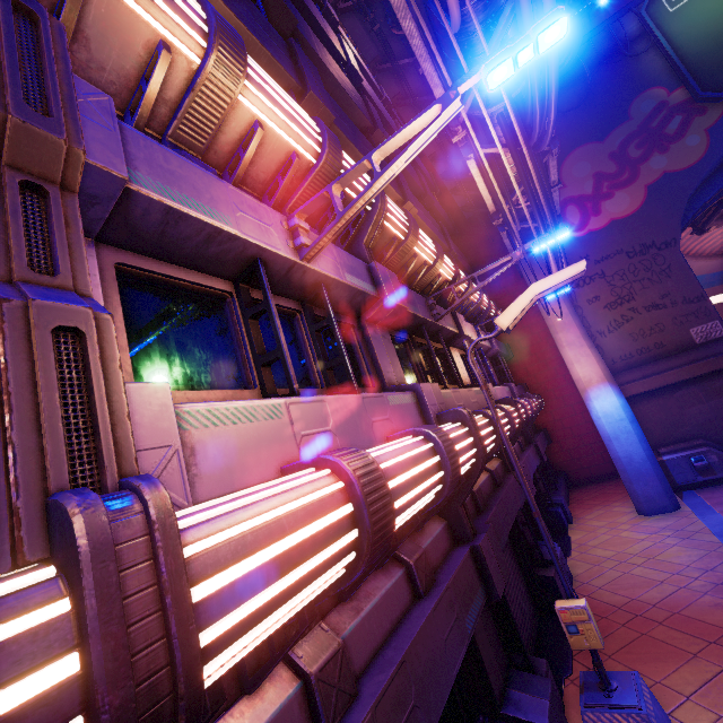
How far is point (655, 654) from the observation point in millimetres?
6152

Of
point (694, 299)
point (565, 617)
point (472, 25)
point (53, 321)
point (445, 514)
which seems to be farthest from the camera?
point (694, 299)

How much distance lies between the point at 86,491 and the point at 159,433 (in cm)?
72

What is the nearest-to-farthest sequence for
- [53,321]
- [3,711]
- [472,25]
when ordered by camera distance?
[3,711], [53,321], [472,25]

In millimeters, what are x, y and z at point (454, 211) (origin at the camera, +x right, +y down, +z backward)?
(5535, -8889, -21469)

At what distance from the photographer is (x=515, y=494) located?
8508 millimetres

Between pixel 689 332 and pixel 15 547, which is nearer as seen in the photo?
pixel 15 547

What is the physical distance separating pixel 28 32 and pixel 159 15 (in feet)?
5.29

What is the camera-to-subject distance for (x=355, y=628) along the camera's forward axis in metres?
3.16

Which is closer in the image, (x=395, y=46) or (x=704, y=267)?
(x=395, y=46)

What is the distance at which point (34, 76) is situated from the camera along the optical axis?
196 centimetres

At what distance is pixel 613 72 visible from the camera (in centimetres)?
1606

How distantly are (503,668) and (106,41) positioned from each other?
29.0 ft

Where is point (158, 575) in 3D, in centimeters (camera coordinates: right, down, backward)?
(-74, 78, -131)

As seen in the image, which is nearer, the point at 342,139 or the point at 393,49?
the point at 342,139

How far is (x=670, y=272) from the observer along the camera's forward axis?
580 inches

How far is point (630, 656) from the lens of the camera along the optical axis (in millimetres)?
6281

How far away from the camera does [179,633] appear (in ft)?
4.15

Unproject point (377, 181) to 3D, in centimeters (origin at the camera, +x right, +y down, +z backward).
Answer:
(18, -193, -387)

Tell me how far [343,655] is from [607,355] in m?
17.0

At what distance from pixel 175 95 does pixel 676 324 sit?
717 inches

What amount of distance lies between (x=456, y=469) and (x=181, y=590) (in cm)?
337

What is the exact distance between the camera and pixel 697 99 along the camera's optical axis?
46.6ft
